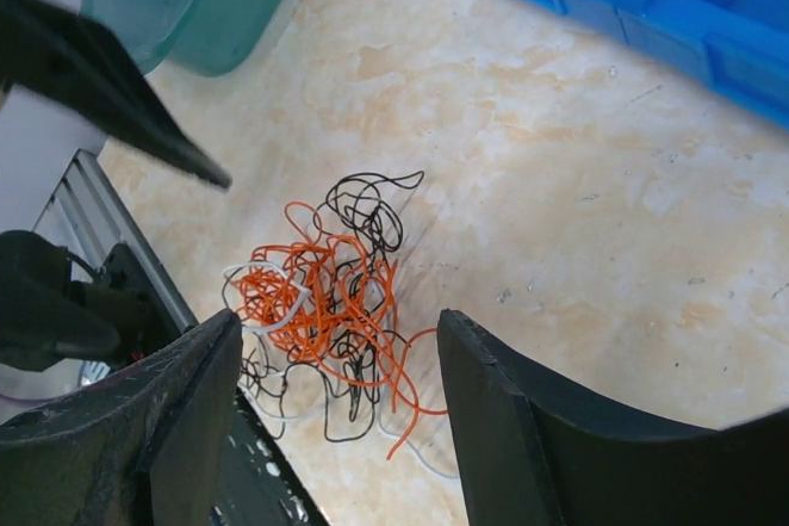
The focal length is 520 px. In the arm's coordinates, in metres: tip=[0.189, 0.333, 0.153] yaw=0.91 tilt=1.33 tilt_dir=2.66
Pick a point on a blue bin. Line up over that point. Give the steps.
Blue bin: at (732, 29)
Going straight down, the gripper lands at: (513, 377)
Gap right in the picture ≈ 0.118 m
Gap up in the picture ≈ 0.106 m
Picture right, in the arm's axes = (cos(yaw), sin(yaw)) = (cos(0.91), sin(0.91)) = (0.614, 0.790)
Picture up, in the arm's axes = (-sin(yaw), cos(yaw)) = (-0.790, 0.614)
Move = gap right · picture right + gap up · picture up = 0.118 · (0.614, 0.790) + 0.106 · (-0.790, 0.614) = (-0.011, 0.158) m
Goal = tip + move = (0.189, 0.333) + (-0.011, 0.158) = (0.178, 0.491) m
Distance to move = √((-0.011)² + 0.158²) = 0.158 m
Lined up to begin with (within 0.02 m)? 0.158 ≥ 0.02, so no
